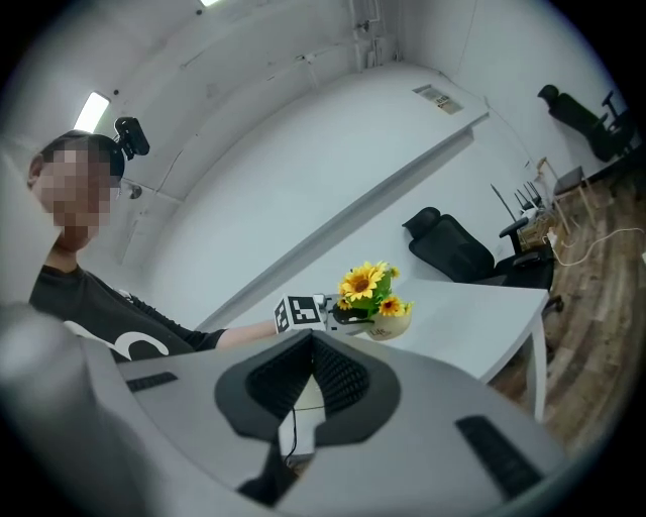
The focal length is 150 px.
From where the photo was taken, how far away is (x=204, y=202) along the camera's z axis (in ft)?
4.677

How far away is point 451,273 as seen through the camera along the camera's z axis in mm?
781

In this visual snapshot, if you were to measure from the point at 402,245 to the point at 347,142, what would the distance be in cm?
97.7

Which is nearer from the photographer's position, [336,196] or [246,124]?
[336,196]

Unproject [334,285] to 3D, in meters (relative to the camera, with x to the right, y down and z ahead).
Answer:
(0.125, 0.214, 1.177)

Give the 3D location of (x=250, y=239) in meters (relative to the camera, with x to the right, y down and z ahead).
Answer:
(-0.574, -0.153, 1.234)

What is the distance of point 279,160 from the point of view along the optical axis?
1.251 metres

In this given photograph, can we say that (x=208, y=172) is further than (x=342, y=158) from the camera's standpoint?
Yes

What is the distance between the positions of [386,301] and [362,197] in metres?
0.999

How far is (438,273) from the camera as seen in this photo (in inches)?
39.87

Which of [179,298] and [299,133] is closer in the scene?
[299,133]

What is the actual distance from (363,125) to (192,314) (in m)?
2.550

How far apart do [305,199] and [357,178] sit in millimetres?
438

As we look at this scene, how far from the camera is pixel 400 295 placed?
0.886 metres

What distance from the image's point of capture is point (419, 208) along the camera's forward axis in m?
1.078

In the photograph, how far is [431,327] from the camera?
0.405 meters

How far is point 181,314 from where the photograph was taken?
1371 millimetres

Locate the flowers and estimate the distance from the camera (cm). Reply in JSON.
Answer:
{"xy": [366, 283], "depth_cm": 31.4}
